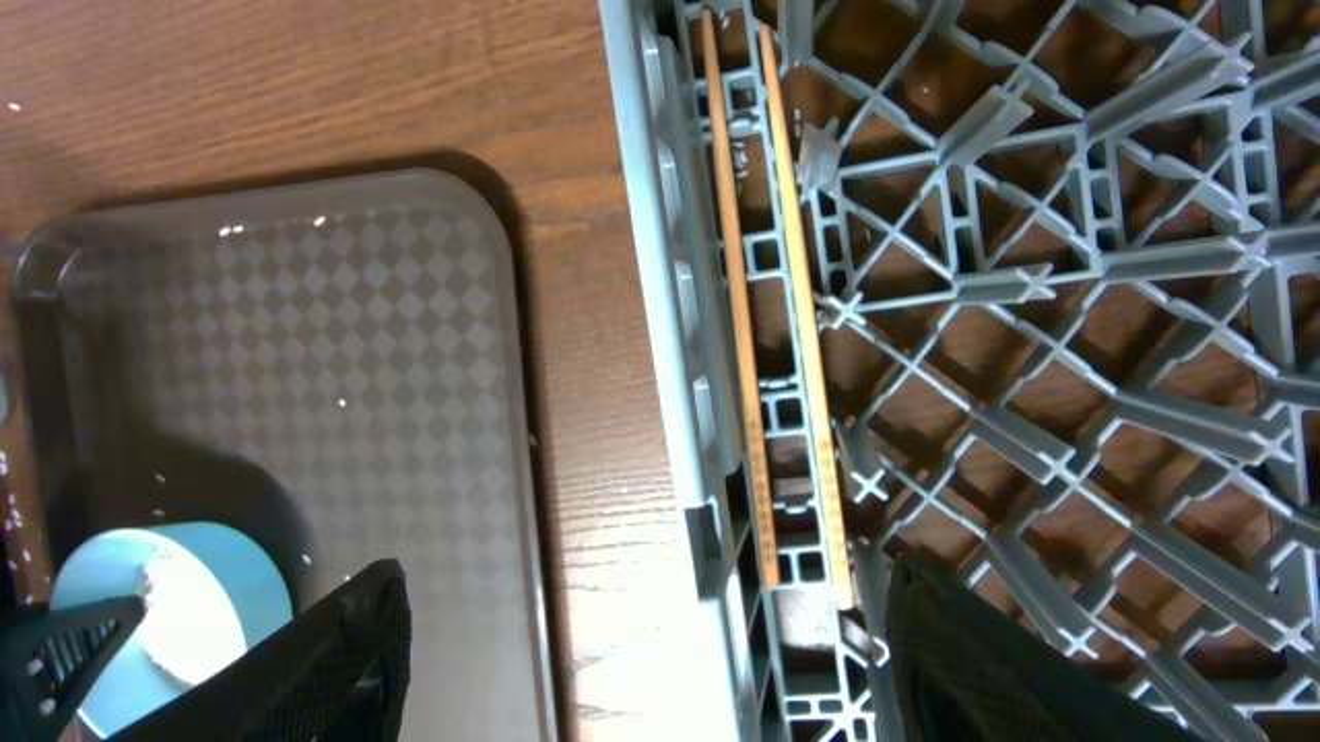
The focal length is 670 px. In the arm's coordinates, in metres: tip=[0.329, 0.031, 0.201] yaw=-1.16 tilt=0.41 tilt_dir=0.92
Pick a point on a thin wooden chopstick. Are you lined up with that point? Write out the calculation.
Thin wooden chopstick: at (731, 227)
Where the gripper would land: (749, 422)
Error right in the image ~ -0.009 m
Error up in the image ~ 0.079 m
Image right, in the arm's axes = (cos(yaw), sin(yaw)) = (cos(-1.16), sin(-1.16)) = (0.399, -0.917)
Image up, in the arm's axes = (-sin(yaw), cos(yaw)) = (0.917, 0.399)
Move = error right * image right + error up * image up = -0.009 * (0.399, -0.917) + 0.079 * (0.917, 0.399) = (0.069, 0.040) m
Target = tip + move = (0.329, 0.031) + (0.069, 0.040) = (0.398, 0.071) m
Length of the move = sqrt(0.069**2 + 0.040**2) = 0.080 m
Lined up (within 0.02 m)? 0.080 >= 0.02, so no
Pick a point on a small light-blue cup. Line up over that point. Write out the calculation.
Small light-blue cup: at (135, 689)
Where the gripper would land: (749, 422)
Error right in the image ~ -0.333 m
Error up in the image ~ -0.165 m
Image right, in the arm's axes = (cos(yaw), sin(yaw)) = (cos(-1.16), sin(-1.16)) = (0.399, -0.917)
Image up, in the arm's axes = (-sin(yaw), cos(yaw)) = (0.917, 0.399)
Move = error right * image right + error up * image up = -0.333 * (0.399, -0.917) + (-0.165) * (0.917, 0.399) = (-0.284, 0.240) m
Target = tip + move = (0.329, 0.031) + (-0.284, 0.240) = (0.045, 0.271) m
Length of the move = sqrt((-0.284)**2 + 0.240**2) = 0.372 m
Lined up before moving (within 0.02 m)? 0.372 >= 0.02, so no
